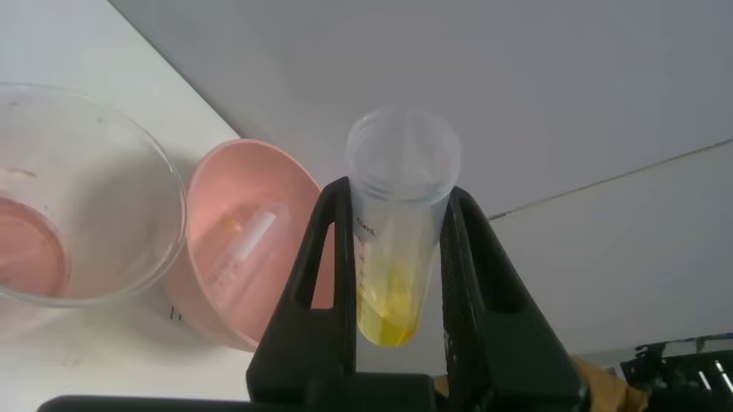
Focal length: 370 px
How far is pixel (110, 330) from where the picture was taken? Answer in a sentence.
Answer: Seen from the camera, pixel (110, 330) lies at a depth of 20.8 cm.
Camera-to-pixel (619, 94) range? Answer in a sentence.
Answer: In this image, the depth of pixel (619, 94) is roughly 29.6 cm.
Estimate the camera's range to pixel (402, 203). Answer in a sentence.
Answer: Pixel (402, 203) lies at roughly 10.7 cm from the camera.
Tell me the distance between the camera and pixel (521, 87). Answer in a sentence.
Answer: The camera depth at pixel (521, 87) is 30.2 cm.
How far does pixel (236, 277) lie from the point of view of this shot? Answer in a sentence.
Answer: Pixel (236, 277) is at a depth of 25.4 cm.
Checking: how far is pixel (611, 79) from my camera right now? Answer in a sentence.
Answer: The estimated depth of pixel (611, 79) from the camera is 28.9 cm.
